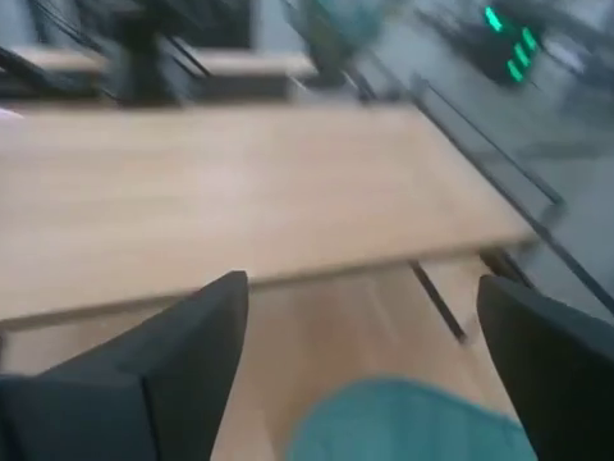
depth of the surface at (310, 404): 331 millimetres
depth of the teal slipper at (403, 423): 324 millimetres
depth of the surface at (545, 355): 75 millimetres
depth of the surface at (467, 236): 285 millimetres
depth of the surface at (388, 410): 330 millimetres
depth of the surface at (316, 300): 405 millimetres
